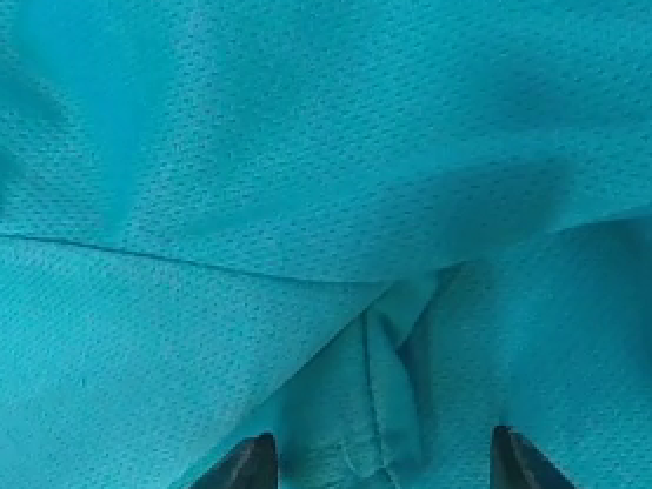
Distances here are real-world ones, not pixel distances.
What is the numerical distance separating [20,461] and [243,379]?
5.7 cm

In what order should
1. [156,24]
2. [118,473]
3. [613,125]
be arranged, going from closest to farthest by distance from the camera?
[613,125], [156,24], [118,473]

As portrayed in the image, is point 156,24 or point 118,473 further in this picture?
point 118,473

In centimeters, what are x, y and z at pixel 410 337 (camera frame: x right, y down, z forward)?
(1.4, 1.5, 14.8)

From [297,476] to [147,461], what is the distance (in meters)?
0.026

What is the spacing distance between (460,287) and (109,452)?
6.7 centimetres

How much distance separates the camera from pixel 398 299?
0.464 ft

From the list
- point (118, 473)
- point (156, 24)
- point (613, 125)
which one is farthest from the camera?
point (118, 473)

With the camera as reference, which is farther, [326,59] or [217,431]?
[217,431]

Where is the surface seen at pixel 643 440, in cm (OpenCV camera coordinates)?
(4.9, 3.1, 13.8)

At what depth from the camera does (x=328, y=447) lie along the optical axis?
0.152 m

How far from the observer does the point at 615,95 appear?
113mm

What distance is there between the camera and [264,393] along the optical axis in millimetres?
143

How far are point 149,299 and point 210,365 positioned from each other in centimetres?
1.5

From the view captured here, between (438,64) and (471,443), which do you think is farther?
(471,443)

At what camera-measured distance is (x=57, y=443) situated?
0.167 meters

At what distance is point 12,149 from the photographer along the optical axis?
16.0 centimetres

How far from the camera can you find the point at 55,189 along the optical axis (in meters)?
0.158

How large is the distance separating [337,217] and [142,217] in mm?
33

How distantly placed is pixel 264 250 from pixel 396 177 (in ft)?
0.075

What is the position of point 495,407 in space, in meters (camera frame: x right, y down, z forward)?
(0.028, 0.027, 0.147)

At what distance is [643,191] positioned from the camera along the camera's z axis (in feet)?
0.371

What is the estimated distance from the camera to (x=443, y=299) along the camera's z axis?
14.5 cm
